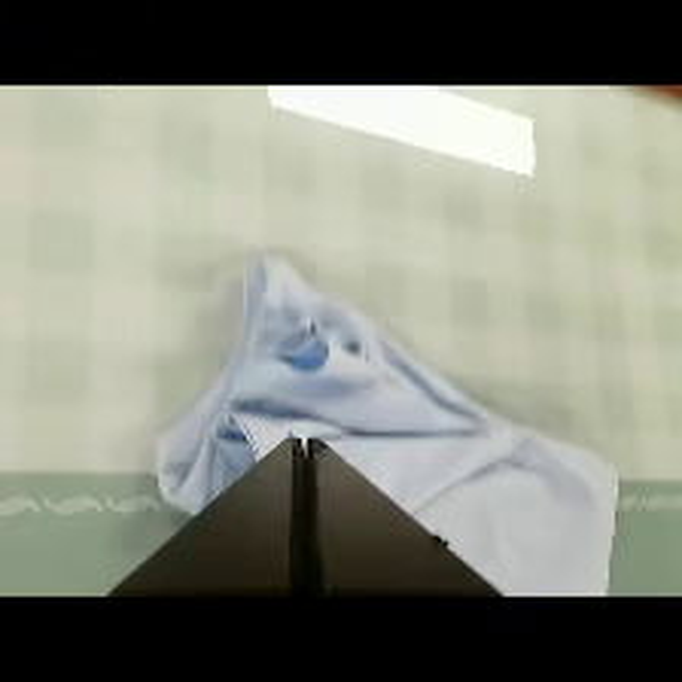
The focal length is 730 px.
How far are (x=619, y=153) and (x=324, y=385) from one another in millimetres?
404

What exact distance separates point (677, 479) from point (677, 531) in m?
0.044

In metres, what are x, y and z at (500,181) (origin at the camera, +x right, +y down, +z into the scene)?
(0.155, -0.145, 0.619)

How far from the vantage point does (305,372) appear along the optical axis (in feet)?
1.623

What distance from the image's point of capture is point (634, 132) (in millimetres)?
713

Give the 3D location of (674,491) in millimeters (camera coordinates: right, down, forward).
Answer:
(309, 121, 634)

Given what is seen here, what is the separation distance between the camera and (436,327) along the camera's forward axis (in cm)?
55.8

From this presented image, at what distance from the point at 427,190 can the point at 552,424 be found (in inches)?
8.41

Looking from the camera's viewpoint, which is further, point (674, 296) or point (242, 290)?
point (674, 296)

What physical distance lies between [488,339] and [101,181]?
0.311 m

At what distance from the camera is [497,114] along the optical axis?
2.077ft

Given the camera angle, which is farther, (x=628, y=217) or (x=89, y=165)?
(x=628, y=217)

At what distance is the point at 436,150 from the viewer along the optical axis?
0.593 meters

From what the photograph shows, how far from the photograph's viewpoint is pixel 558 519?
0.562 m

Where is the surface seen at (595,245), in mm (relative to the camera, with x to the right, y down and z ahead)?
(249, -97, 656)

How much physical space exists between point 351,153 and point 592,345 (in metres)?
0.265

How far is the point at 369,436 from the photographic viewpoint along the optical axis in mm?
515

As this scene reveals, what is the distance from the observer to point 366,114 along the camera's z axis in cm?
56.8

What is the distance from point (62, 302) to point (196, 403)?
101 mm

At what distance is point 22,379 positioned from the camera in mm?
421

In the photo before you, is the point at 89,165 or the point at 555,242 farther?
the point at 555,242
